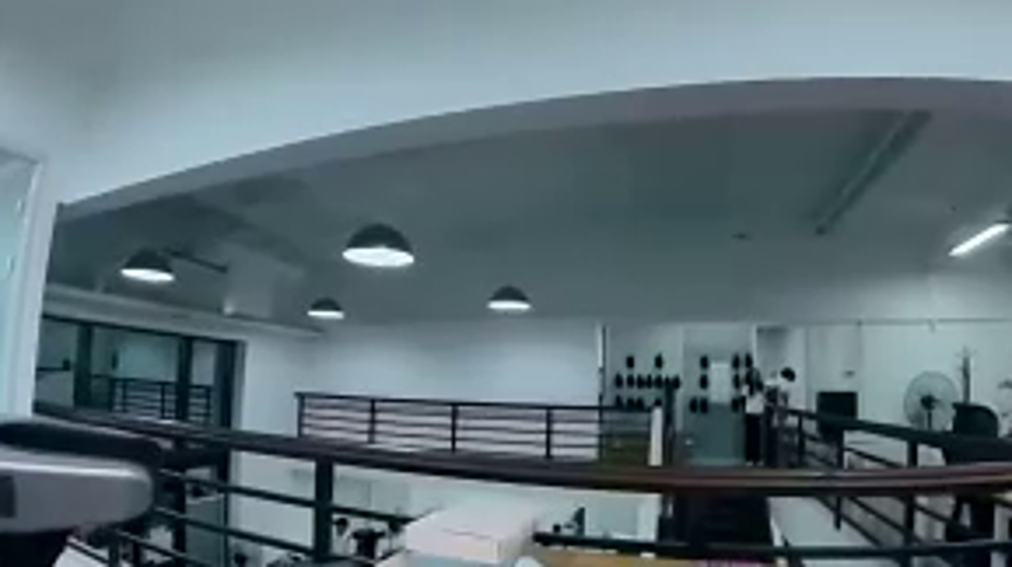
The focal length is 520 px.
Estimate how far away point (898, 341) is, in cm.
530.0
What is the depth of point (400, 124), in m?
1.818
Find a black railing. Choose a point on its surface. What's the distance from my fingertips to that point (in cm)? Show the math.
Where the fingertips would meet: pixel (474, 559), depth ~ 10.7 cm
Black railing: pixel (418, 428), depth ~ 762.5 cm
Ahead = object depth - fingertip depth = 762.5 - 10.7 = 751.8 cm
Right of the fingertips ~ -130.0 cm
Down from the fingertips ~ 167.2 cm
Total distance = sqrt(ahead**2 + right**2 + down**2) = sqrt(751.8**2 + (-130.0)**2 + 167.2**2) = 781.1 cm
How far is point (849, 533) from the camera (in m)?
3.426
